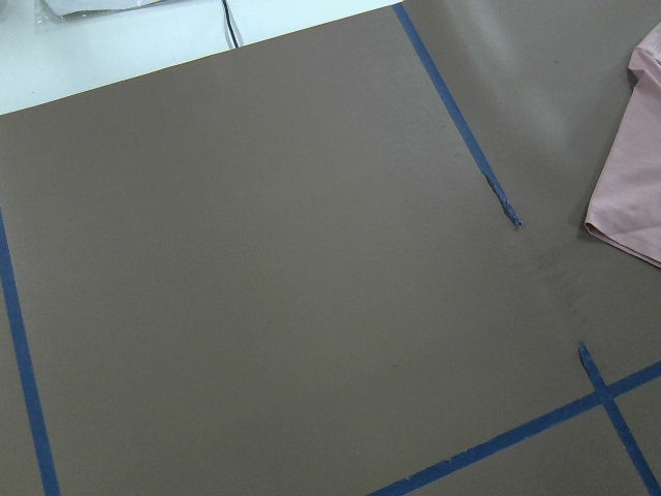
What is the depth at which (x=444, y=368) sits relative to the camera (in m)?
0.372

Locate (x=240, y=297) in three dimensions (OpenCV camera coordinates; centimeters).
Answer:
(-7.2, 3.7, 38.0)

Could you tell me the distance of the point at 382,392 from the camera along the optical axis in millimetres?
364

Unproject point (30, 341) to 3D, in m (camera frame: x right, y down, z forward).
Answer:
(-0.227, 0.068, 0.361)

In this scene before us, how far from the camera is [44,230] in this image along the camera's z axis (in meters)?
0.388

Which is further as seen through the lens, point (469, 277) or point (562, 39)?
point (562, 39)

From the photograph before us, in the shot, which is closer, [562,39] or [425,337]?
[425,337]

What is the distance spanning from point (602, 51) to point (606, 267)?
0.227 metres

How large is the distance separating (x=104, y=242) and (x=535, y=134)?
38.7 centimetres

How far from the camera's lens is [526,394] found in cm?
36.9

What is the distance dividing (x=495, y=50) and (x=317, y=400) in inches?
14.48

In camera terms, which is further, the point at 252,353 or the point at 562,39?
the point at 562,39

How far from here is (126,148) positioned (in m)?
0.414

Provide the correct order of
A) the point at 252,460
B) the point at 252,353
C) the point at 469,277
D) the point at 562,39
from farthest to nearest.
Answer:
the point at 562,39
the point at 469,277
the point at 252,353
the point at 252,460

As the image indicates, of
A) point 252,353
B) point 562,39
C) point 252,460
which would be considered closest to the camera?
point 252,460

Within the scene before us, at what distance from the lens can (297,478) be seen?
0.343m

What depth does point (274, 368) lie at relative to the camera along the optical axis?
0.365 metres

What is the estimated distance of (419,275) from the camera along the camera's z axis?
0.394 metres

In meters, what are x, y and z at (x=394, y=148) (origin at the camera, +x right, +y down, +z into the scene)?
(0.056, -0.091, 0.429)

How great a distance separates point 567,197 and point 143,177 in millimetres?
368

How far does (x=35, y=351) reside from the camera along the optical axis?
0.359m

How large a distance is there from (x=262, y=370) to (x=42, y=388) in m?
0.161

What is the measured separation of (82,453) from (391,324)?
0.244m
